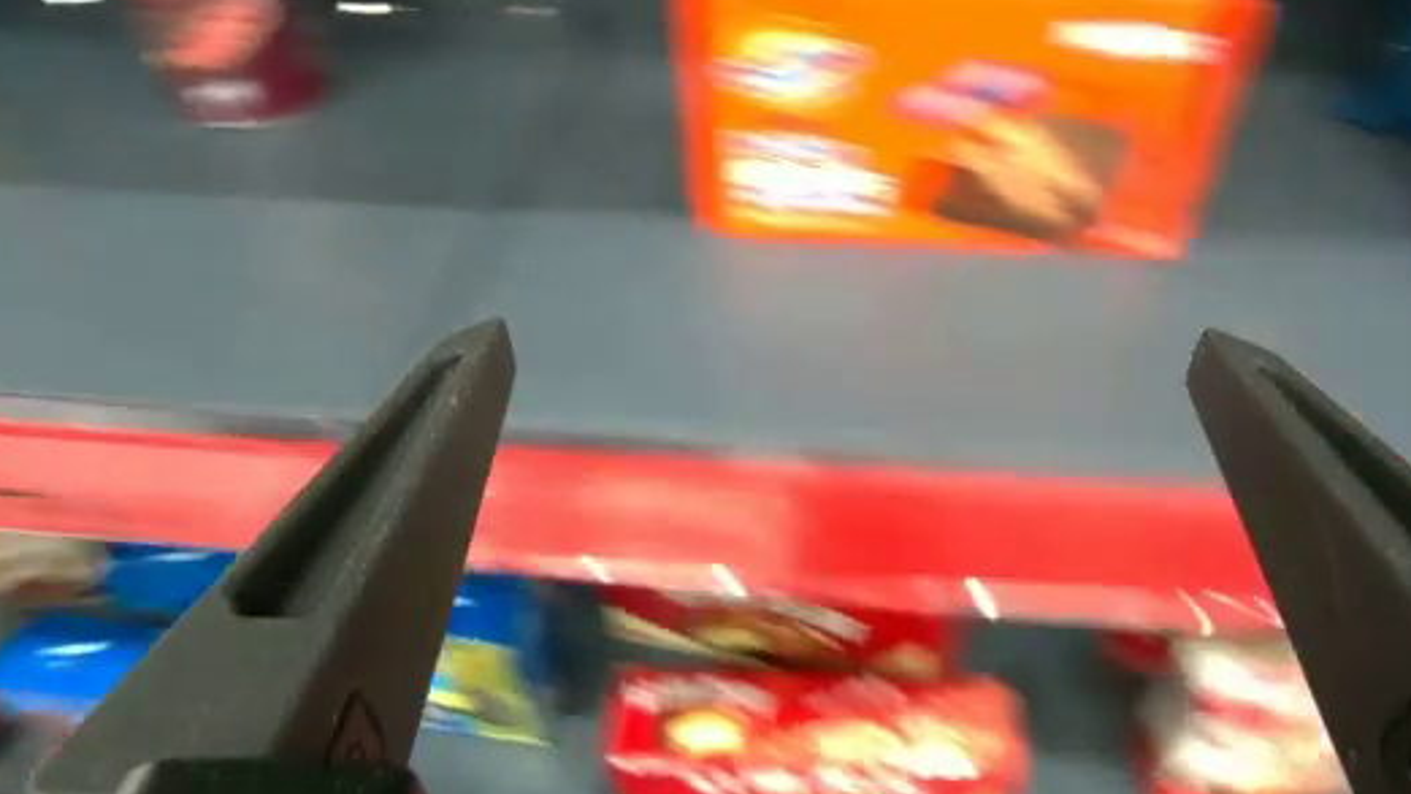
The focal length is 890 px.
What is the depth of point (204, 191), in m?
0.382
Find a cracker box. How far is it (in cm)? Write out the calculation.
Position in the image: (773, 757)
Edges: (607, 752), (1026, 763)
Span in pixels = √((1026 - 607)² + (763 - 752)²) = 419 px
Physical span ≈ 24.0 cm
Depth = focal length × physical span / span in pixels = 890 × 24.0 / 419 = 51.0 cm
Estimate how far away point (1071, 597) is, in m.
0.271
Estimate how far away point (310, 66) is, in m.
0.439
